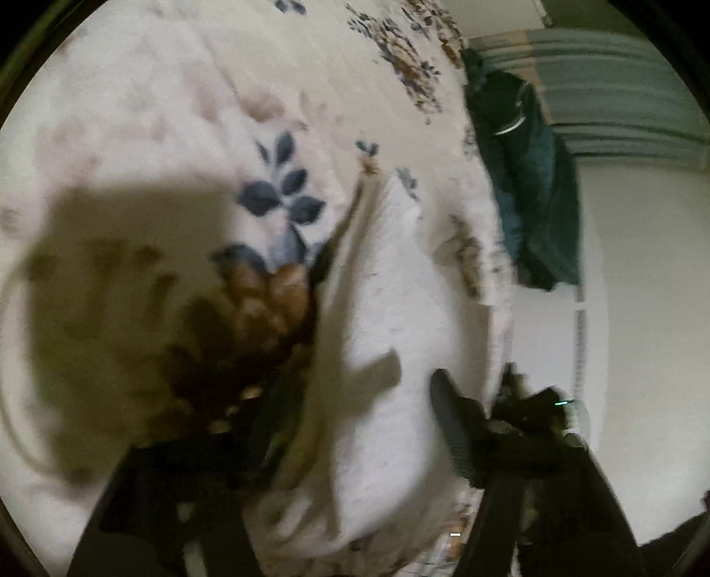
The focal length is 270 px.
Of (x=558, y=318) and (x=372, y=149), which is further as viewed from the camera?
(x=558, y=318)

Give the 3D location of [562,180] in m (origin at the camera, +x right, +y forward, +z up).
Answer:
(0.732, 0.697, 0.426)

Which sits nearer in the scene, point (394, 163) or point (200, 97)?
point (200, 97)

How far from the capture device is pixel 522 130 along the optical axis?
0.49 metres

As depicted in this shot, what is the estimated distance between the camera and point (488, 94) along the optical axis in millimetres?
473

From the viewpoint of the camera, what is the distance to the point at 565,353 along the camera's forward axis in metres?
0.81

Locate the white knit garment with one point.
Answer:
(389, 355)

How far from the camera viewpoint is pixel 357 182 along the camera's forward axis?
7.70 inches

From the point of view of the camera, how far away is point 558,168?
689 millimetres

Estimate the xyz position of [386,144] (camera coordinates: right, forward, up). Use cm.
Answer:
(2.9, 23.0, 14.9)

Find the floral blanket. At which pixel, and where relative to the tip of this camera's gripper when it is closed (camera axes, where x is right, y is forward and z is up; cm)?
(156, 132), offset (-7.2, -6.6, 9.5)

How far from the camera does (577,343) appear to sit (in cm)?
79.8

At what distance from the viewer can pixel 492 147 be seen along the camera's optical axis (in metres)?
0.52

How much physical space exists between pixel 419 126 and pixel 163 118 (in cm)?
31.0

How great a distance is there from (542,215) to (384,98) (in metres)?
0.71

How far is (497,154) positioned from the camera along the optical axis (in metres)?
0.53

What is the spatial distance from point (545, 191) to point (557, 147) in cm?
32.5

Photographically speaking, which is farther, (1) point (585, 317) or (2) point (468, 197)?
(1) point (585, 317)

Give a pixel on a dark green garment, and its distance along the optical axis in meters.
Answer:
(527, 187), 0.597 meters

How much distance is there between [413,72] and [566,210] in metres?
0.78
